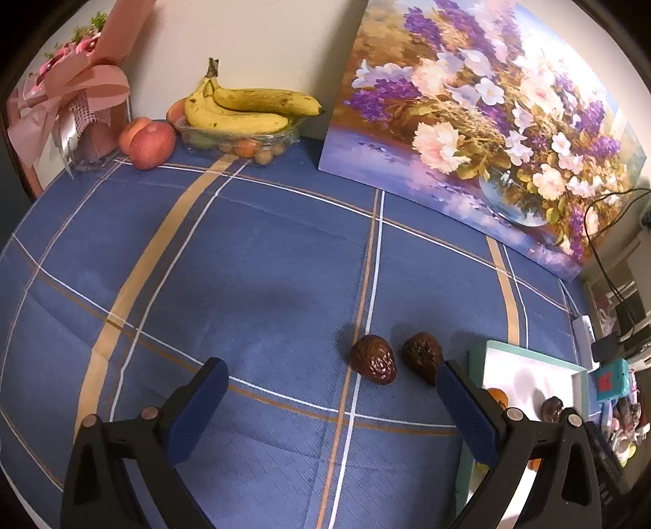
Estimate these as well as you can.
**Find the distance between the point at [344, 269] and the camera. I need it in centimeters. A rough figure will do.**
The camera is 25cm from the point at [344, 269].

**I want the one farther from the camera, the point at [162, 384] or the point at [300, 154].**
The point at [300, 154], I'd say.

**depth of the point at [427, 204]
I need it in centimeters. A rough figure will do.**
Maybe 34cm.

